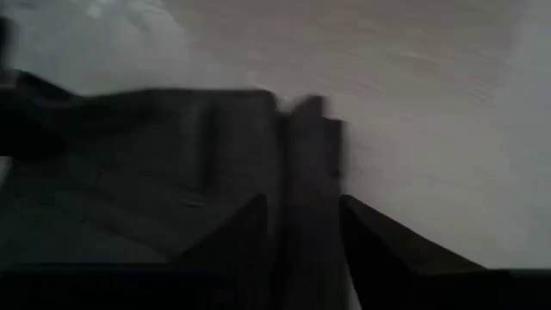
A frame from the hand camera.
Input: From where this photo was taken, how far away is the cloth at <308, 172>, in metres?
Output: 0.175m.
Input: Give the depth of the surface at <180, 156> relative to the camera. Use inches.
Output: 8.4in.
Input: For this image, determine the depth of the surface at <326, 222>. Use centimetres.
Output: 16.1cm.
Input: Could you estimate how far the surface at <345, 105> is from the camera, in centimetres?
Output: 19.5cm.
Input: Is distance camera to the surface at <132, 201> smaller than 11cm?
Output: No.
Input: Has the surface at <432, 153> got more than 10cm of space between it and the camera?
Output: Yes.
